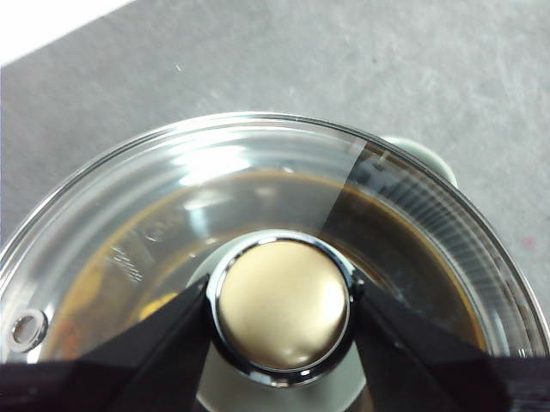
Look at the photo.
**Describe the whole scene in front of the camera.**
A round, clear lid with a metal rim fills much of the view, with a shiny knob near its middle. Dark gripper fingers reach in from the bottom edge on both sides of the knob. A mottled grey surface lies behind it, with a bright white area in the top left corner.

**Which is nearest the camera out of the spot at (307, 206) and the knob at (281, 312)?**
the knob at (281, 312)

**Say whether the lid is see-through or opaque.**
The lid is see-through.

